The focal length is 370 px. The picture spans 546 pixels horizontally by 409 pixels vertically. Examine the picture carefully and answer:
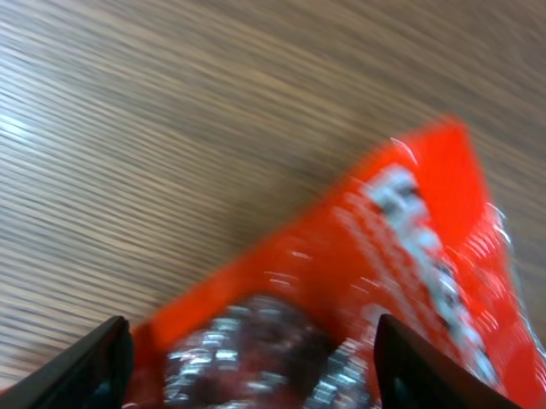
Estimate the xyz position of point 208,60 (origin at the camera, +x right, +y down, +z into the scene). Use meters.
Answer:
(-0.022, -0.049, 0.124)

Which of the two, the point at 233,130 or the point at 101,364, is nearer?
the point at 101,364

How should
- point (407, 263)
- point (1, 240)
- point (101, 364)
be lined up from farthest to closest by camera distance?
point (407, 263), point (1, 240), point (101, 364)

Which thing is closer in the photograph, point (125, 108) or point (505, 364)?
point (125, 108)

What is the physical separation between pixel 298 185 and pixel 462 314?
79mm

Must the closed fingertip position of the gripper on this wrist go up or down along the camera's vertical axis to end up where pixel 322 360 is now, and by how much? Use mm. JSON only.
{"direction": "down", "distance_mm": 18}

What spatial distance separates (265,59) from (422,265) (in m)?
0.09

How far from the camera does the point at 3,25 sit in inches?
4.21

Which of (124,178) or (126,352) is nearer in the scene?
(126,352)

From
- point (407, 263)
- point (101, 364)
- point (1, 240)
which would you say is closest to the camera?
point (101, 364)

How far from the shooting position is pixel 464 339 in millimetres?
140

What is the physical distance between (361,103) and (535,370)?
13.7cm

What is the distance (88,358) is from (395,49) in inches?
5.57

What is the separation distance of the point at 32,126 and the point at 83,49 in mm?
29

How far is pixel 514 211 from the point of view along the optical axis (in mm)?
160

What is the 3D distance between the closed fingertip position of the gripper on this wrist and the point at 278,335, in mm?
30

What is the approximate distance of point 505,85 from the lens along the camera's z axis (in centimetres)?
15.7

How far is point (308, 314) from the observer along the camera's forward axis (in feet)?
0.42

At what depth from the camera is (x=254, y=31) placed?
12.8 cm

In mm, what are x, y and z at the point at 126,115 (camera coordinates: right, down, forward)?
(-47, -29, 117)

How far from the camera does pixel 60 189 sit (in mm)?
112

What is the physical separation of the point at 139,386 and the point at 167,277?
35 millimetres

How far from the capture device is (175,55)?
0.396ft

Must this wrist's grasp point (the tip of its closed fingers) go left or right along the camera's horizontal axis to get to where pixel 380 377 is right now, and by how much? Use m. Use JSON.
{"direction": "right", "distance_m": 0.032}

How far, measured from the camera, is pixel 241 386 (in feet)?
0.38

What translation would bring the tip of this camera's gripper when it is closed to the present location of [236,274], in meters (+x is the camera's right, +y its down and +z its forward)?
(-0.007, -0.010, 0.032)

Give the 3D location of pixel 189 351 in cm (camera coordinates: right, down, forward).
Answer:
(-2.7, 4.7, 11.7)
